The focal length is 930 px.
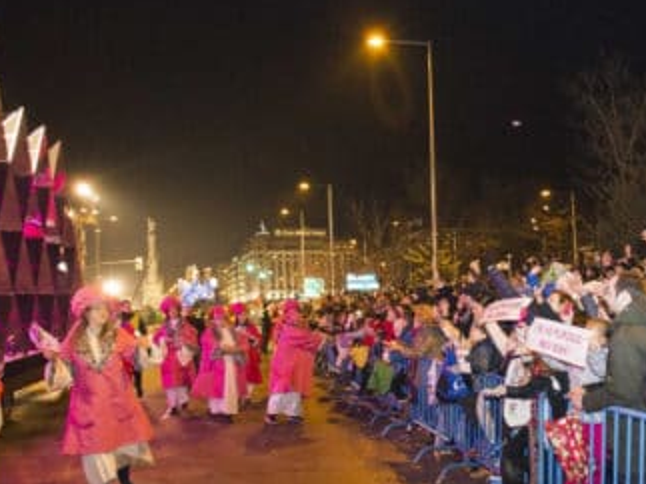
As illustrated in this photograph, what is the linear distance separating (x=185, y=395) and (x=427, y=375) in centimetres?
613

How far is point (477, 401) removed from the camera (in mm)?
9820

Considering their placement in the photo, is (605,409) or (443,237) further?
(443,237)

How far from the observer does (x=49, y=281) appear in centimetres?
2127

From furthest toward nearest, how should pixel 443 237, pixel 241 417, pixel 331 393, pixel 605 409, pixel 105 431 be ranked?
pixel 443 237 → pixel 331 393 → pixel 241 417 → pixel 105 431 → pixel 605 409

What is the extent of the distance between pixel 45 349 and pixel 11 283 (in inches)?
414

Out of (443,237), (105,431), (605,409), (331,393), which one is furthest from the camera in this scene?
(443,237)

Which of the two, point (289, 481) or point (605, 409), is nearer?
point (605, 409)

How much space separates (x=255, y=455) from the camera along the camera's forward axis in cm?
1174

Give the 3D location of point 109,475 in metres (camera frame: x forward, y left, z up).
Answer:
(8.54, 1.87, -2.11)

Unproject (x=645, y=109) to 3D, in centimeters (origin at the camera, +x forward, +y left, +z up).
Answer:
(3891, -1393, 572)

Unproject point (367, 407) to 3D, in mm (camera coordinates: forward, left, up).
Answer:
(17151, -868, -3090)

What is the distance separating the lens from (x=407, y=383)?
48.7ft

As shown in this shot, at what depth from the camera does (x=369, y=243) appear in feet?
221

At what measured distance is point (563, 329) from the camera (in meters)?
6.46

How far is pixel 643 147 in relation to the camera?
41199 mm

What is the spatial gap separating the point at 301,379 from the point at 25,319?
663cm

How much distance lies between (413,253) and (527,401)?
1884 inches

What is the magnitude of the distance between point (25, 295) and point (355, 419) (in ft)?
25.0

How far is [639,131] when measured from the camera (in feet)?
129

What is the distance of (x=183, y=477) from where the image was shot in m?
10.2

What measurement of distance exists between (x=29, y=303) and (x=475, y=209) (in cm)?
4420

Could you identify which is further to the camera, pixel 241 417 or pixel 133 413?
pixel 241 417
